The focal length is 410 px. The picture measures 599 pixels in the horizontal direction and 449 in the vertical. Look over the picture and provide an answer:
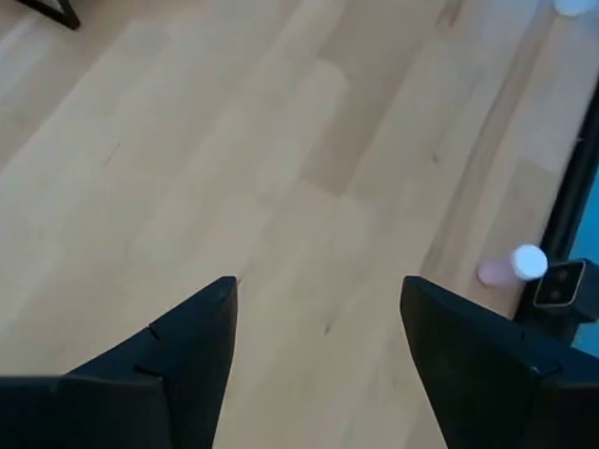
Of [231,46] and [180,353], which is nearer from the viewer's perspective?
[180,353]

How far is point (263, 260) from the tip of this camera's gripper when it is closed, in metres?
0.252

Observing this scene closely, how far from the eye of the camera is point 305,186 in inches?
15.12

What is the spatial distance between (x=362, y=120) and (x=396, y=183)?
7.4 cm

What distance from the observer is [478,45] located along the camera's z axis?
0.459m

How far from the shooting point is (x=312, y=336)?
1.130 ft

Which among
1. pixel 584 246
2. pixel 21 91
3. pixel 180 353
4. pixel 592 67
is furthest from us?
pixel 584 246

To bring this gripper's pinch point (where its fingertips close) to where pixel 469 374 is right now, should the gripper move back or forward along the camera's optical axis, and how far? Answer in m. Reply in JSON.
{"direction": "back", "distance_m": 0.038}

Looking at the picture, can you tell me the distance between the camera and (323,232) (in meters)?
0.373

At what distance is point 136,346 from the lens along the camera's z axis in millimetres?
66

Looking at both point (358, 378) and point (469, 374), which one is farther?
point (358, 378)

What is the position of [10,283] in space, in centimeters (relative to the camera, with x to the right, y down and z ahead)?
(-24.4, 5.0, 32.6)

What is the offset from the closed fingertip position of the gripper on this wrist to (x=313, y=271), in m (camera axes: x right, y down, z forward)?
(0.007, 0.022, 0.251)

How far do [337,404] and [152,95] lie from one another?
333 millimetres

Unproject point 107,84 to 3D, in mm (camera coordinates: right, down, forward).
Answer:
(-190, -139, 391)

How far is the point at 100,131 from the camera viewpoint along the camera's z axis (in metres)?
0.375

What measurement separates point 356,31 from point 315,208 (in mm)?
213

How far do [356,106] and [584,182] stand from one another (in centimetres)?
24.5

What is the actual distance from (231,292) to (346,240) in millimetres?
281

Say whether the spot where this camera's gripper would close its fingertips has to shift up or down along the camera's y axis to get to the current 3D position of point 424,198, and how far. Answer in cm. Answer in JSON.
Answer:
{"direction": "up", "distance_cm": 4.5}

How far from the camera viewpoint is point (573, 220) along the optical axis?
40.7cm

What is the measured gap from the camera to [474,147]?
419 mm

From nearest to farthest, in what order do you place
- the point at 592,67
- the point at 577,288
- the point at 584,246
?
the point at 577,288, the point at 592,67, the point at 584,246

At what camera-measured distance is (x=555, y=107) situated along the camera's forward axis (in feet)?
1.466

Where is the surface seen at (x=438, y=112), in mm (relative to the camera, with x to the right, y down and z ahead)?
(144, -116, 426)

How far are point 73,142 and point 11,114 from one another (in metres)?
0.068

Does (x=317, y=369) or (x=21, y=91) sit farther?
(x=21, y=91)
